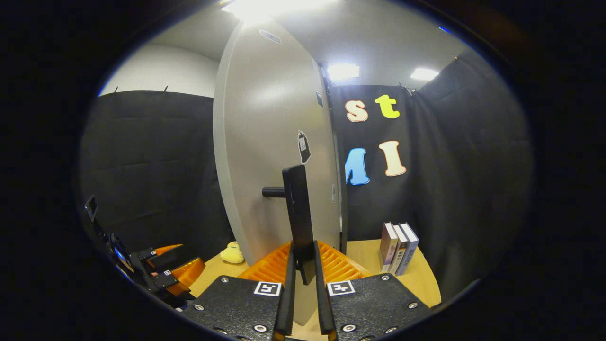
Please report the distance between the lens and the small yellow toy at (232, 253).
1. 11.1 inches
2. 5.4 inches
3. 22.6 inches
3
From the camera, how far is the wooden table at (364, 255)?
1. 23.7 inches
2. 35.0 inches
1
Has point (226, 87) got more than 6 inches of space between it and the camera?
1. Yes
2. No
2
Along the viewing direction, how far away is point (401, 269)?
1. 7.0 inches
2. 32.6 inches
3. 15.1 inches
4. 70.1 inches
3
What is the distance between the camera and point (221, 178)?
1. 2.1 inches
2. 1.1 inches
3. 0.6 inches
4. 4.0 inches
4
